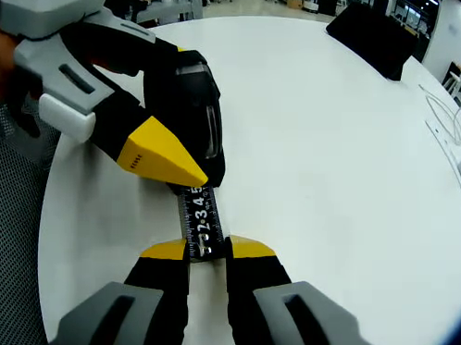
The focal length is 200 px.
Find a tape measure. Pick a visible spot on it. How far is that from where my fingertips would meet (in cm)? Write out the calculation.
Where the fingertips would meet: at (208, 236), depth ≈ 12.5 cm
Tape measure: at (197, 205), depth ≈ 12.8 cm
Forward = object depth - fingertip depth = 12.8 - 12.5 = 0.3 cm
Right of the fingertips ≈ -0.7 cm
Down from the fingertips ≈ -2.2 cm
Total distance = √(forward² + right² + down²) = √(0.3² + (-0.7)² + (-2.2)²) = 2.3 cm
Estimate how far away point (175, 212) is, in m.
0.140
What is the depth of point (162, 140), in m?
0.098
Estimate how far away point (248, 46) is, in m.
0.300
